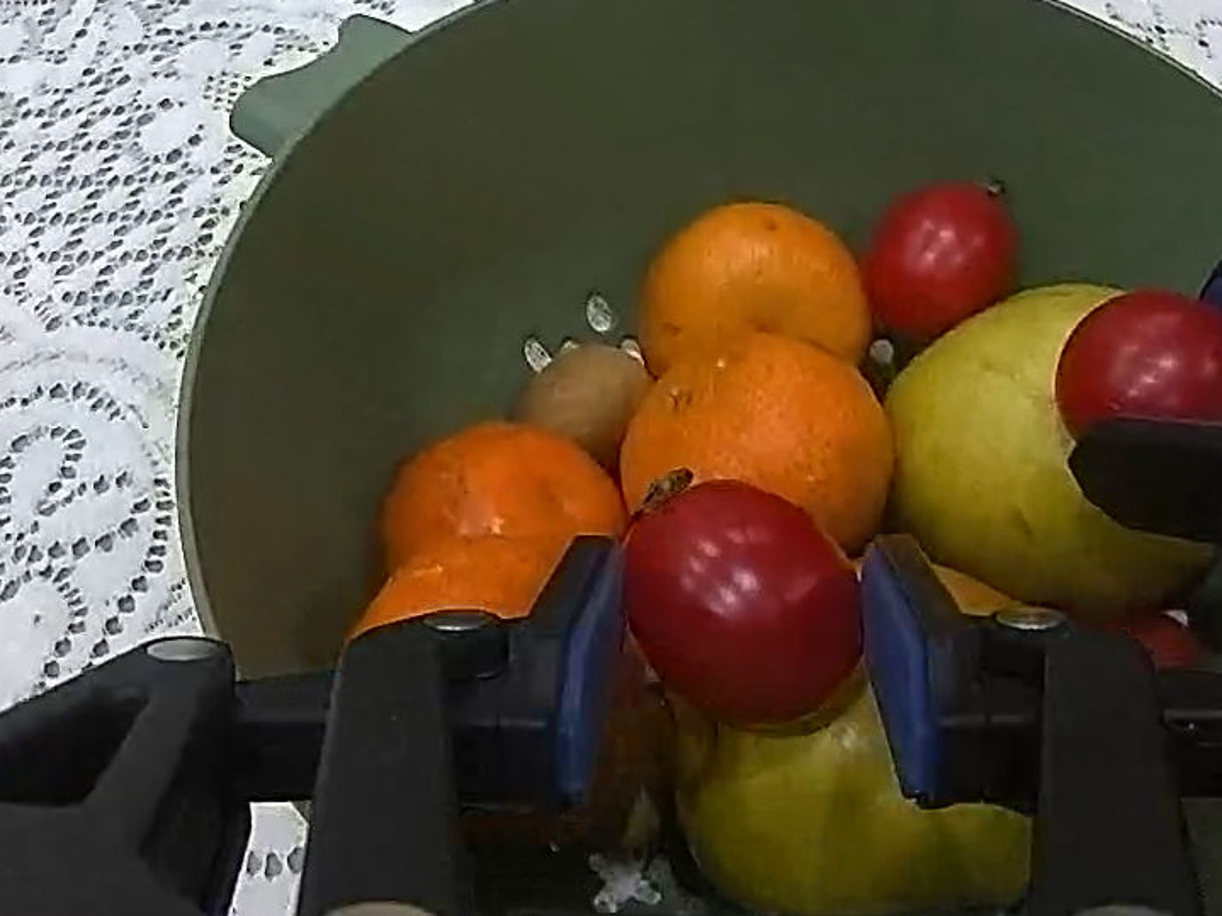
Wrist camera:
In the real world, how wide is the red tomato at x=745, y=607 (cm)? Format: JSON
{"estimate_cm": 2.7}
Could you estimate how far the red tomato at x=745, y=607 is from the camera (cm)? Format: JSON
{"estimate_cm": 14.9}
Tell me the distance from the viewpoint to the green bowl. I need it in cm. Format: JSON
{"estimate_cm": 22.1}
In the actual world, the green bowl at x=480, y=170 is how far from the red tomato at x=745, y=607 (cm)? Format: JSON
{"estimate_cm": 10.4}
